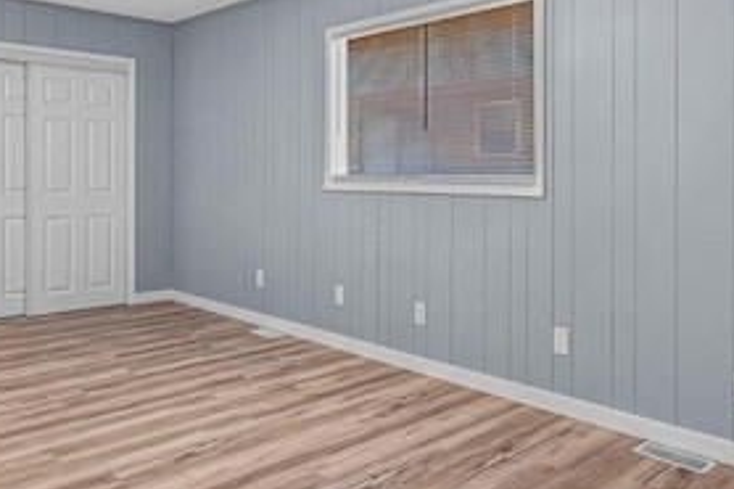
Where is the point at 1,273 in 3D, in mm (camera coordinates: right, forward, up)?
(-2839, 5674, -200)

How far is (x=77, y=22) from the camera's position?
580 cm

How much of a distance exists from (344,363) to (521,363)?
121 cm

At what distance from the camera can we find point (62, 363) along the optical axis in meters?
4.48

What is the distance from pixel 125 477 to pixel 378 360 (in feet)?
6.42

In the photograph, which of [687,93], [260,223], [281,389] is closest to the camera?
[687,93]

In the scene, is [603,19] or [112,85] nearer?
[603,19]

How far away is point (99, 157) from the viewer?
20.1ft

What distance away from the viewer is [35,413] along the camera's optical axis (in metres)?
3.59

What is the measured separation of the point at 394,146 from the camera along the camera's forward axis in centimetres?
445

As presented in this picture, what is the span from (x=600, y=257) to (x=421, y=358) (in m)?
1.35

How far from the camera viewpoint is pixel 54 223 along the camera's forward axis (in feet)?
19.4

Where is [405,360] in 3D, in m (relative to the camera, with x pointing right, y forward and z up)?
(0.24, 4.39, -0.68)

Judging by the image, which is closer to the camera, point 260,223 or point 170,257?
point 260,223

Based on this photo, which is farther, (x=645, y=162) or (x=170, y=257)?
(x=170, y=257)

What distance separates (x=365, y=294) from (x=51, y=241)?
2876 mm

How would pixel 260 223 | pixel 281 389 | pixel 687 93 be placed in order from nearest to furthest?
1. pixel 687 93
2. pixel 281 389
3. pixel 260 223

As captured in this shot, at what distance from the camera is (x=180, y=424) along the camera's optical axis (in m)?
3.45

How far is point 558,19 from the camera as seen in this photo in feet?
11.2

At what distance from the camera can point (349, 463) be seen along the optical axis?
3.00 metres

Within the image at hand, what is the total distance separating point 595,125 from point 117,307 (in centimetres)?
443

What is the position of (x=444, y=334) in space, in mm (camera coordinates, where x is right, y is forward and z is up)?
(451, 4138, -497)

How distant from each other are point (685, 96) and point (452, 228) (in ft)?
4.86
